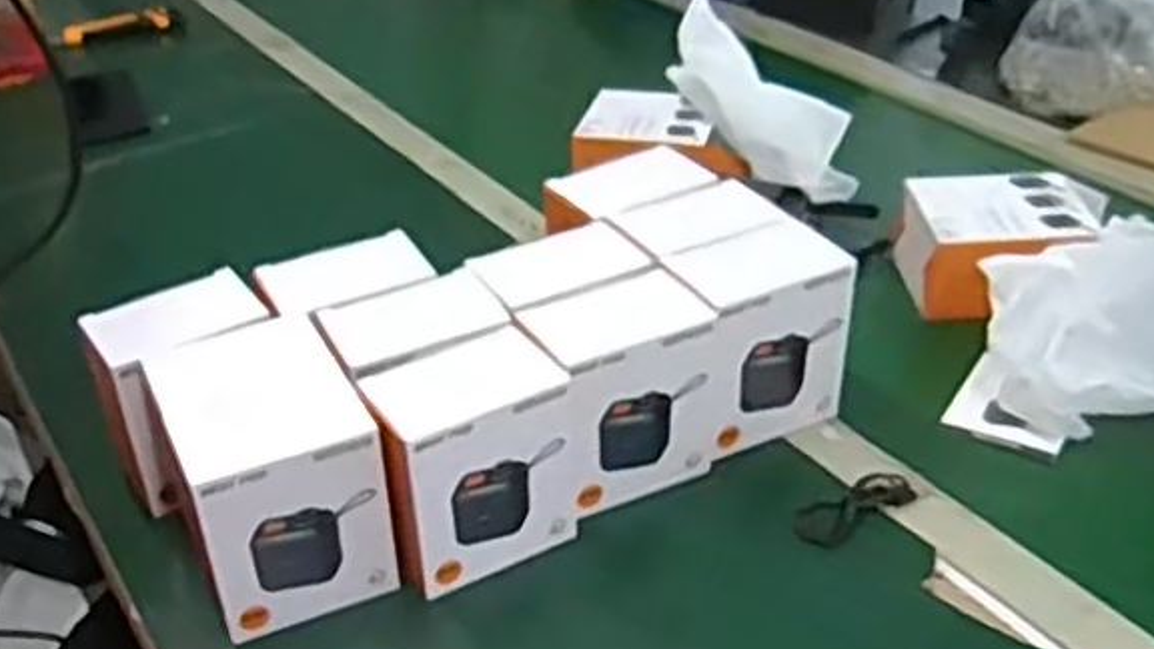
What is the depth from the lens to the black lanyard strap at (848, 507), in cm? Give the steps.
Opposite edges: (799, 540), (907, 478)
Physical span across the line of sight ≈ 7.1 cm
Span in the image = √((907 - 799)² + (540 - 478)²) = 125 px
Focal length ≈ 1220 px
Distance from the camera = focal length × physical span / span in the image = 1220 × 7.1 / 125 = 69.3 cm
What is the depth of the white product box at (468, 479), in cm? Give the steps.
Opposite edges: (453, 345), (508, 571)
Physical span across the line of sight ≈ 13.0 cm
Span in the image = √((508 - 453)² + (571 - 345)²) = 233 px
Distance from the camera = focal length × physical span / span in the image = 1220 × 13.0 / 233 = 68.1 cm
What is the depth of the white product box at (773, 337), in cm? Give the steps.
Opposite edges: (755, 228), (804, 430)
Physical span across the line of sight ≈ 12.7 cm
Span in the image = √((804 - 755)² + (430 - 228)²) = 208 px
Distance from the camera = focal length × physical span / span in the image = 1220 × 12.7 / 208 = 74.5 cm
